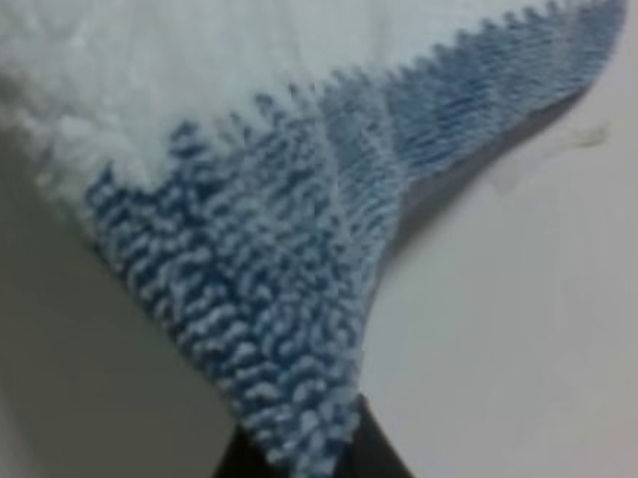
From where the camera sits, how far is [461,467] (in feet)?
1.060

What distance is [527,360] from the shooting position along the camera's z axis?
1.096 ft

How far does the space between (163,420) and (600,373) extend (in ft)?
0.552

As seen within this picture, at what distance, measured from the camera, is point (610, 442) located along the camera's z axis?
13.70 inches

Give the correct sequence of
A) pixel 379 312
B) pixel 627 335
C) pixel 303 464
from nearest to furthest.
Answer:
1. pixel 303 464
2. pixel 379 312
3. pixel 627 335

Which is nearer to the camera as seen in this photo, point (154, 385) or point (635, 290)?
point (154, 385)

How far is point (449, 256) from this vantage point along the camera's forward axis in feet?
1.056

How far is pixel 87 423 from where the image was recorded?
27.4 centimetres

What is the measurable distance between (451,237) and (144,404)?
12.3cm

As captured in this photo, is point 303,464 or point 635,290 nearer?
point 303,464

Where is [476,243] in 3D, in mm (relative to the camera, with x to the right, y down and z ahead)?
(57, 2, 326)

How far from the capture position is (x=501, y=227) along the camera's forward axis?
1.083 ft

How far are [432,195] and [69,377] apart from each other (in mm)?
139

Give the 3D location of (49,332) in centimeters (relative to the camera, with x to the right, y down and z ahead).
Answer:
(-8.2, 2.9, 27.0)

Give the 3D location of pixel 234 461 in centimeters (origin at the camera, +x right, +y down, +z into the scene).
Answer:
(-0.9, 2.4, 9.8)

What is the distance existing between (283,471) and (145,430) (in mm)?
195

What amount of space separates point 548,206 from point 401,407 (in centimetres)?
9.3

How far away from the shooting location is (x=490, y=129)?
0.313 m

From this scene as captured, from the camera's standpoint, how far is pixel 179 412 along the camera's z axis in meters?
0.285

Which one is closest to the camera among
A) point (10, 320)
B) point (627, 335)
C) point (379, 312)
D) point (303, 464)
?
point (303, 464)

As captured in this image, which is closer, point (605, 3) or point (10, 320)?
point (10, 320)

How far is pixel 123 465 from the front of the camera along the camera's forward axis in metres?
0.278
